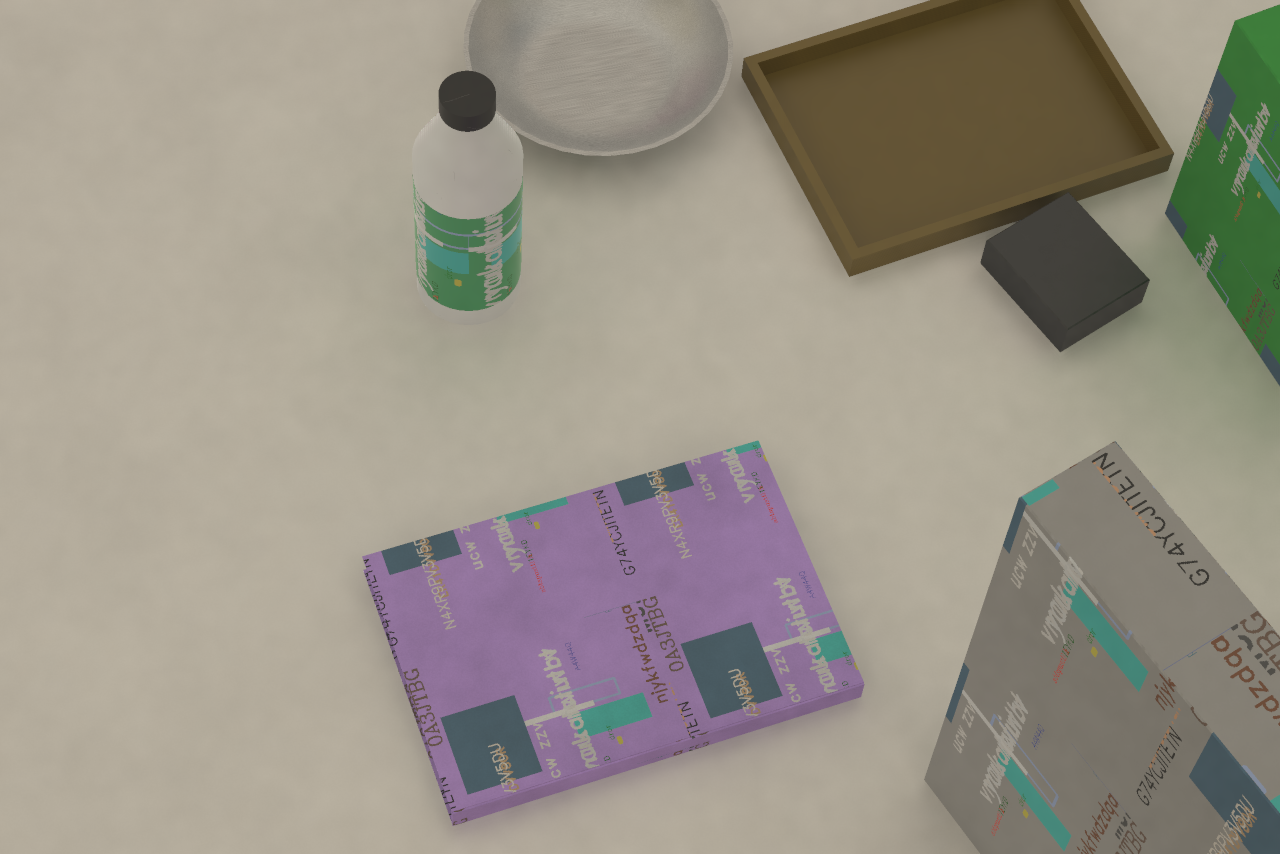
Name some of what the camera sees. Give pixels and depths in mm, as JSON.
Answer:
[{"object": "bowl", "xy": [601, 68], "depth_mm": 1715}, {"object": "tray", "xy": [951, 121], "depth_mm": 1709}]

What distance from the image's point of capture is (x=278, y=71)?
1.708m

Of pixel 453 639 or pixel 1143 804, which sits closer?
pixel 1143 804

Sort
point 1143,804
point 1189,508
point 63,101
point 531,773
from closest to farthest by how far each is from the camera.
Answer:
point 1143,804
point 531,773
point 1189,508
point 63,101

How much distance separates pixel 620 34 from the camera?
1729 mm

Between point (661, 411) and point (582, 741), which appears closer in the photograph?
point (582, 741)

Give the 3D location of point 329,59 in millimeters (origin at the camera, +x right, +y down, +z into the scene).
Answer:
(-187, -221, 1714)

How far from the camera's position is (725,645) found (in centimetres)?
151.1

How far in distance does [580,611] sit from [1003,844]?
0.835ft

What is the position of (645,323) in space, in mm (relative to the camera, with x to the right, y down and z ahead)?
(3, -59, 1630)

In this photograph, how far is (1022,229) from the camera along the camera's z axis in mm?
1645

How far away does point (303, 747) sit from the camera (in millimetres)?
1489

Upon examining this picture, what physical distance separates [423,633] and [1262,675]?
1.604ft

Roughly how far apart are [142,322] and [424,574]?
234 mm

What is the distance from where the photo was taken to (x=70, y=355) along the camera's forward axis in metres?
1.602

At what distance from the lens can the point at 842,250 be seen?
1.649m

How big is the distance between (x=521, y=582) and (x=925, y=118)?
1.316 feet

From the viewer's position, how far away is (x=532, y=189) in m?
1.673
